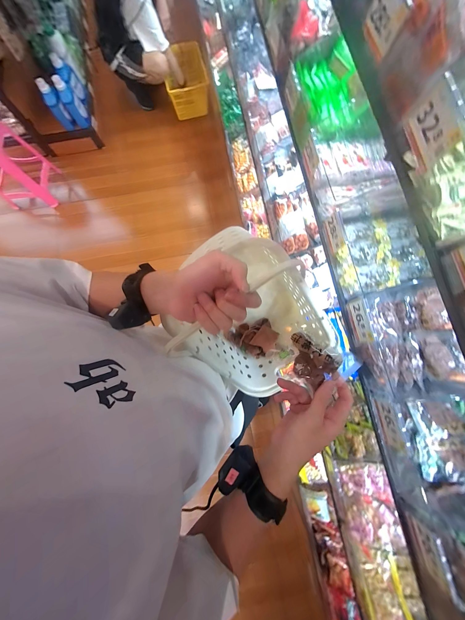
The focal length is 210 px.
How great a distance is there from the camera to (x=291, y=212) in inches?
29.23

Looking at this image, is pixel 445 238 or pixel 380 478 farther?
pixel 380 478

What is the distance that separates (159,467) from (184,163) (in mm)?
2146

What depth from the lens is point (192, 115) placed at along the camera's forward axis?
1.959 metres

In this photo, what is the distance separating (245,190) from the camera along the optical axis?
1108mm

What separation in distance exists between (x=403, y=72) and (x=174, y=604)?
2.444ft

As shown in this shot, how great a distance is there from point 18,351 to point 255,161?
1014mm

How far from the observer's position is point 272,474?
293 mm

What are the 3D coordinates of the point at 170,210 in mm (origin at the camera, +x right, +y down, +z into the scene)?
(-509, -810, 1715)

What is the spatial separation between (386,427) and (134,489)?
1.634ft

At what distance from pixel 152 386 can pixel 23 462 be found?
12.0 cm

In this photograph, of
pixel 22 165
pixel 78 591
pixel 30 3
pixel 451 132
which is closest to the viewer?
pixel 78 591

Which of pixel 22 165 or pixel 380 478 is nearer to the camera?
pixel 380 478

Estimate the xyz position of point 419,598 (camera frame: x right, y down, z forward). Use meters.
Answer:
(0.488, 0.755, 0.550)

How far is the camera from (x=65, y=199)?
1.889m

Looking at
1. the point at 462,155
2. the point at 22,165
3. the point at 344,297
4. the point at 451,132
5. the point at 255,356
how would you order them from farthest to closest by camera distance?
the point at 22,165, the point at 255,356, the point at 344,297, the point at 462,155, the point at 451,132

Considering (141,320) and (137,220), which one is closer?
(141,320)

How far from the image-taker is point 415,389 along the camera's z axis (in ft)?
1.475

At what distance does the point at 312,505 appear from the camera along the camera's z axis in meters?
0.836

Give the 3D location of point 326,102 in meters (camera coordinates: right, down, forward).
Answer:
(0.264, -0.585, 0.594)

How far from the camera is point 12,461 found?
14.0 cm

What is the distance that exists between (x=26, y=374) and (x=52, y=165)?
2700 mm

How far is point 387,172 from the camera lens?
1.953 ft
